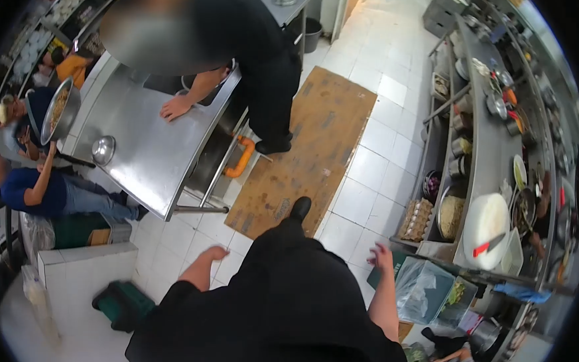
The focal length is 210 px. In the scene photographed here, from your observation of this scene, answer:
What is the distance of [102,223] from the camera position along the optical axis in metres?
0.983

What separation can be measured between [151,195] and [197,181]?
0.530 meters

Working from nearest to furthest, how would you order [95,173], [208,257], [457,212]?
[208,257] → [457,212] → [95,173]

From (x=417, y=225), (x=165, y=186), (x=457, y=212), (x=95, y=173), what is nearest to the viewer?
(x=165, y=186)

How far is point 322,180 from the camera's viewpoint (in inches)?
58.71

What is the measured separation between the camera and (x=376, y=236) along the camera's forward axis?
141.3 centimetres

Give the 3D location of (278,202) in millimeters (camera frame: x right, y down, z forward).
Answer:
(-81, 155, 1478)

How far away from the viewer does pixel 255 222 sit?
56.56 inches

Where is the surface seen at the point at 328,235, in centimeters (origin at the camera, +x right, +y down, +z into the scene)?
(29.1, 39.4, 144.5)

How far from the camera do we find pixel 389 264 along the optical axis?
0.608m

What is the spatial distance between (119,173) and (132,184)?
0.120 m

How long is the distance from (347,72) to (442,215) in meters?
1.414

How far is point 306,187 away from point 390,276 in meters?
0.982

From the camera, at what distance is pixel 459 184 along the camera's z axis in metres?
0.896

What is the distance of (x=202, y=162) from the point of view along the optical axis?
1.156m

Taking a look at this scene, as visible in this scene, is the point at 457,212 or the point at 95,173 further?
the point at 95,173

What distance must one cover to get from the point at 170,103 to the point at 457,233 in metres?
1.397

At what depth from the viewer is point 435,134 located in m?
1.388

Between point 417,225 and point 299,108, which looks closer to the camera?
point 417,225

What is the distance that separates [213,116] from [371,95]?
1.419 metres

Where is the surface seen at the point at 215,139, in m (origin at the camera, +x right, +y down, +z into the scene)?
(-0.417, -0.242, 1.099)

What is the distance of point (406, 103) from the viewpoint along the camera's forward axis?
5.249 feet

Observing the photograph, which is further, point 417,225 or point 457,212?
point 417,225
